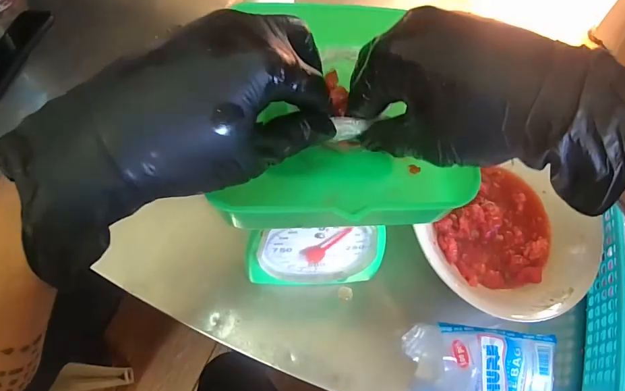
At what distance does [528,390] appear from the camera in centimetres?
32.9

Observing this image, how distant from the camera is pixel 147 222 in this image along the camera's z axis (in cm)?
40.1

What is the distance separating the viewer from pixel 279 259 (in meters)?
0.346

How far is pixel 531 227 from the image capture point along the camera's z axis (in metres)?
0.406

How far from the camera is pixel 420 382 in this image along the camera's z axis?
1.161 feet

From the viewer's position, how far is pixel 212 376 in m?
0.622

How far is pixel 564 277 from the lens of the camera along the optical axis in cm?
35.7

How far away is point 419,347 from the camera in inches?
14.00

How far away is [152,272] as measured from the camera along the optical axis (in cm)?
38.6

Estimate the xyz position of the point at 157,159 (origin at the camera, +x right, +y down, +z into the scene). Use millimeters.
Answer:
(-59, -14, 150)

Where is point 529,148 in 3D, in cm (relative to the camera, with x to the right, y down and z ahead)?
(8.8, -1.9, 15.2)
